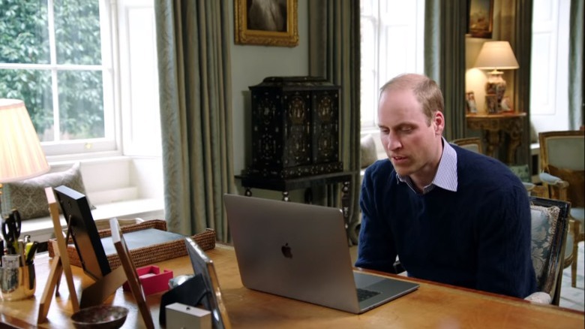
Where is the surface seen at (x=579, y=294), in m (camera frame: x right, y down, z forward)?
(2.06, 0.93, 5.10)

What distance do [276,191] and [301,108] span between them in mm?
649

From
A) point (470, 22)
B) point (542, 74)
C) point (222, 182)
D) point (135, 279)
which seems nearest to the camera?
point (135, 279)

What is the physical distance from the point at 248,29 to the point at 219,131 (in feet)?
2.62

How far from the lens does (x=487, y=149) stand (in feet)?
23.8

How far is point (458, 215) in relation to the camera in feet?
7.40

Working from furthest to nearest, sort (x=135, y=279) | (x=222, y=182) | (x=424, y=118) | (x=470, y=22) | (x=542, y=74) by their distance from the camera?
(x=542, y=74) → (x=470, y=22) → (x=222, y=182) → (x=424, y=118) → (x=135, y=279)

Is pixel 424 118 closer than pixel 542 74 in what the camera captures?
Yes

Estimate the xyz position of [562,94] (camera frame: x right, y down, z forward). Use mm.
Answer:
(3190, -830, 8398)

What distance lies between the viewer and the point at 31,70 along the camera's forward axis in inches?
176

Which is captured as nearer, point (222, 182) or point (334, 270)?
point (334, 270)

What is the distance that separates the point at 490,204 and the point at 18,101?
5.56 ft

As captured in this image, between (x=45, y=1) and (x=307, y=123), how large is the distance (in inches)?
72.9

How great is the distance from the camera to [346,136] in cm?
548

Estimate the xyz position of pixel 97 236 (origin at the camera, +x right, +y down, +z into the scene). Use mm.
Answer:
(-541, 198, 1964)

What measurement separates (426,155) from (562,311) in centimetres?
65

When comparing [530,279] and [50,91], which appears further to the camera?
[50,91]

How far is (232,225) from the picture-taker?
206 cm

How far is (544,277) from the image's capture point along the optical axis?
2.46 metres

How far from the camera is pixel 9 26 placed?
4359 mm

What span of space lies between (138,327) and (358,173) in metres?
3.88

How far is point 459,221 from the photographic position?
88.7 inches

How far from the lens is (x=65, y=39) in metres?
4.62
